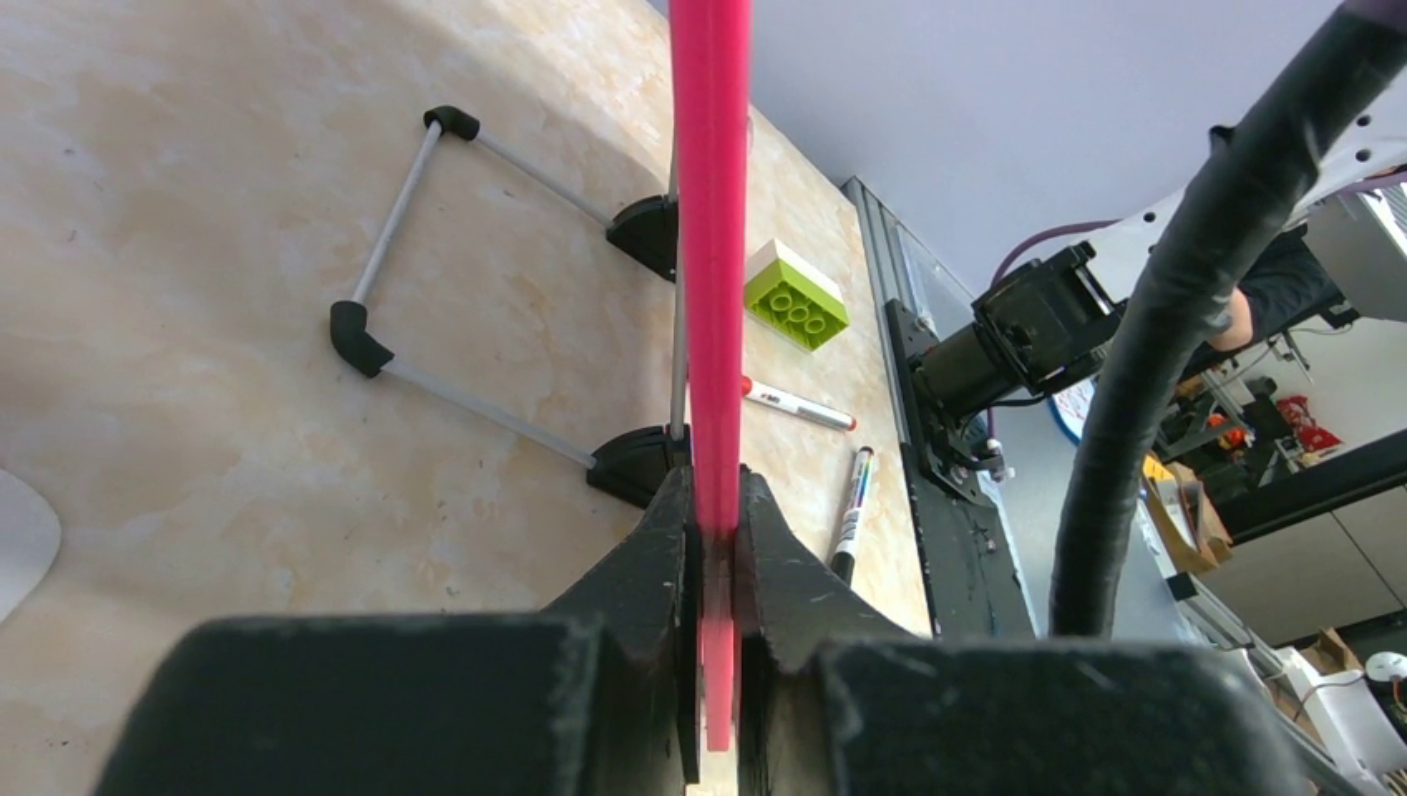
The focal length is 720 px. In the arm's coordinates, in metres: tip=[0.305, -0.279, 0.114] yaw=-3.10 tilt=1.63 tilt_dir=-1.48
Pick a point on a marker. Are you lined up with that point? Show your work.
Marker: pixel (769, 397)
Where the gripper would land if lowered vertically: (484, 657)
Gap right in the image ≈ 0.124 m
Gap up in the image ≈ 0.184 m
Image right, in the arm's axes = (cos(yaw), sin(yaw)) = (cos(-3.10), sin(-3.10)) = (-0.999, -0.042)
Image up, in the arm's axes = (-sin(yaw), cos(yaw)) = (0.042, -0.999)
Move = gap right * image right + gap up * image up = 0.124 * (-0.999, -0.042) + 0.184 * (0.042, -0.999) = (-0.116, -0.189) m
Goal = tip + move = (0.305, -0.279) + (-0.116, -0.189) = (0.189, -0.468) m
Length of the move = sqrt((-0.116)^2 + (-0.189)^2) = 0.222 m
Lined up (within 0.02 m)? 0.222 >= 0.02, so no
